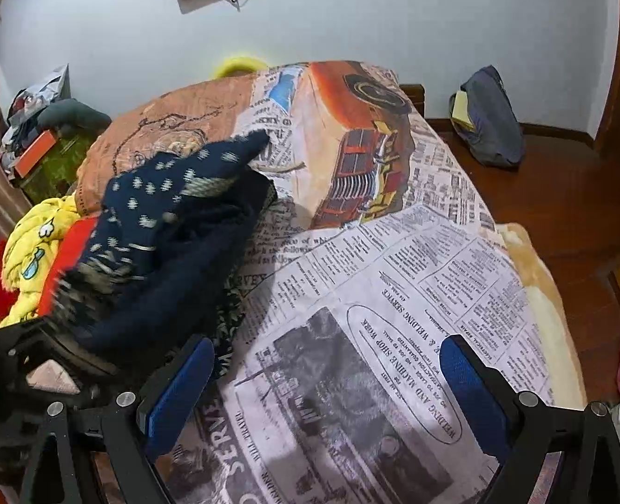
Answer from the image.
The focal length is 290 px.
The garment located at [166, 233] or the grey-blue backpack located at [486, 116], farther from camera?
The grey-blue backpack is more distant.
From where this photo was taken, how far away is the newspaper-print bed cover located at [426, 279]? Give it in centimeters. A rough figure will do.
It's 23 cm away.
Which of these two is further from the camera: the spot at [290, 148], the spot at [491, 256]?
Farther: the spot at [290, 148]
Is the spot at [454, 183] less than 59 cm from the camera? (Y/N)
Y
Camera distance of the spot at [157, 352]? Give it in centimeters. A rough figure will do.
Roughly 15 cm.
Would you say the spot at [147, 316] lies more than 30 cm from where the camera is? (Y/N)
N
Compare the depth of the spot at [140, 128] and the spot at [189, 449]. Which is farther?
The spot at [140, 128] is more distant.
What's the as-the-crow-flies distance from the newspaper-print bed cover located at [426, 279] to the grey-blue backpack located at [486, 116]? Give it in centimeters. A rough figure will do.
Close to 120 cm.
